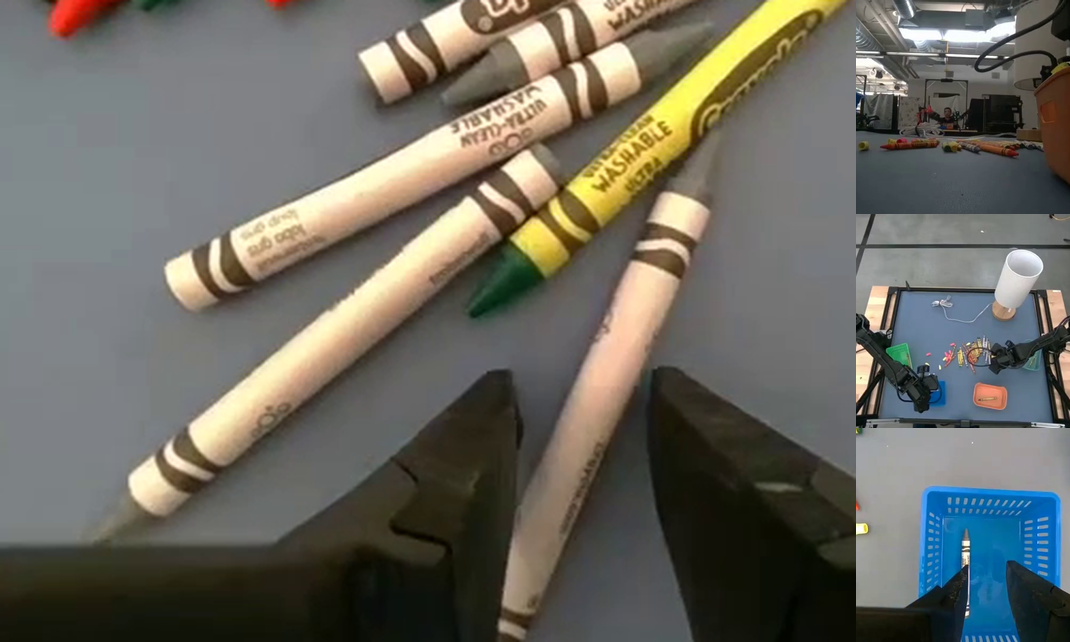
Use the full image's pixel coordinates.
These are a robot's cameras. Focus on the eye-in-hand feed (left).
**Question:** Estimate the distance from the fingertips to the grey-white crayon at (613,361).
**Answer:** The grey-white crayon at (613,361) is located 10 mm from the end effector's fingertips.

